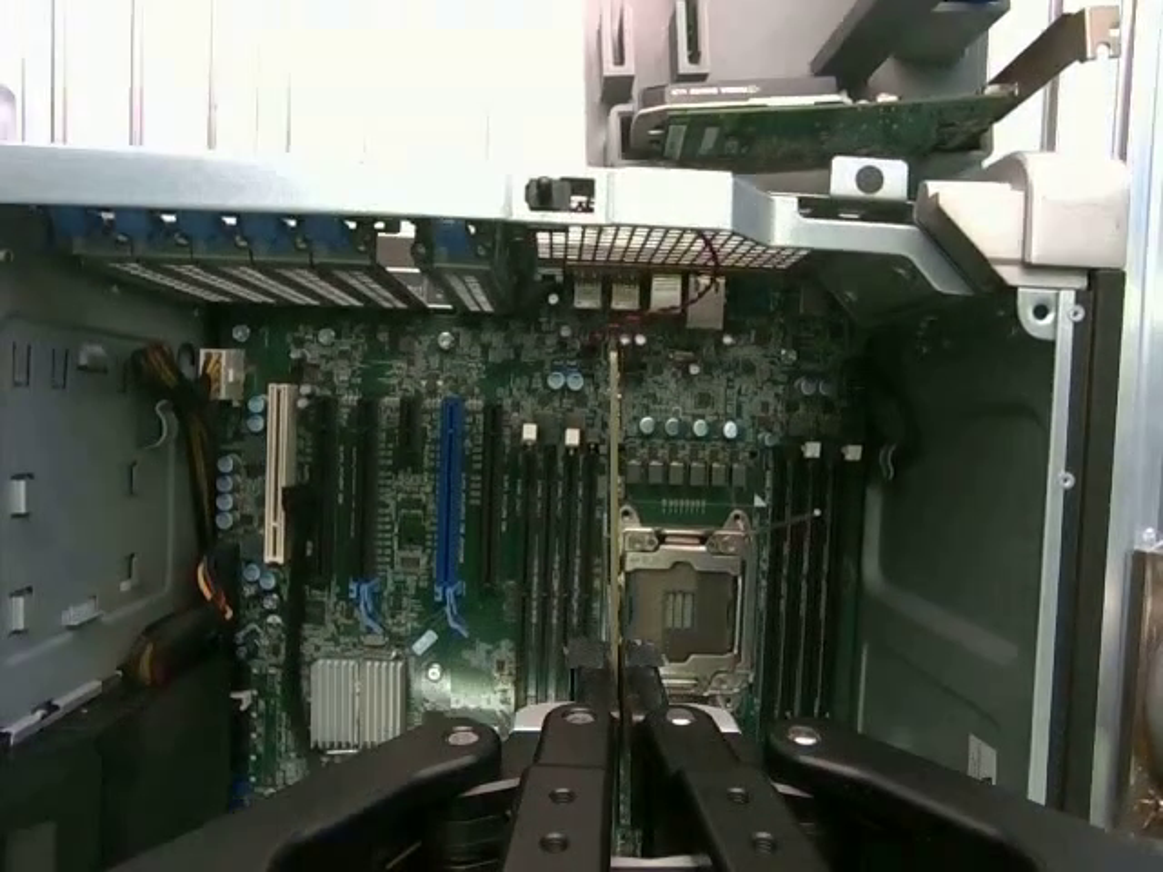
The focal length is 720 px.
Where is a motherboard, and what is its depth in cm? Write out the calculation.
Pixel: (455, 489)
Opposite edges: (240, 551), (841, 515)
Span in pixels = √((841 − 240)² + (551 − 515)²) = 602 px
Real span ≈ 29.9 cm
Depth = focal length × real span ÷ span in pixels = 720 × 29.9 ÷ 602 = 35.8 cm
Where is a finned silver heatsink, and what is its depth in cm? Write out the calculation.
Pixel: (357, 694)
Opposite edges: (309, 703), (406, 703)
Span in pixels = 406 − 309 = 97 px
Real span ≈ 4.7 cm
Depth = focal length × real span ÷ span in pixels = 720 × 4.7 ÷ 97 = 34.9 cm
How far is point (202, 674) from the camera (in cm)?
30.9
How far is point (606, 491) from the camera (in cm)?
35.6
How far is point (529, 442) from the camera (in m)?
0.342
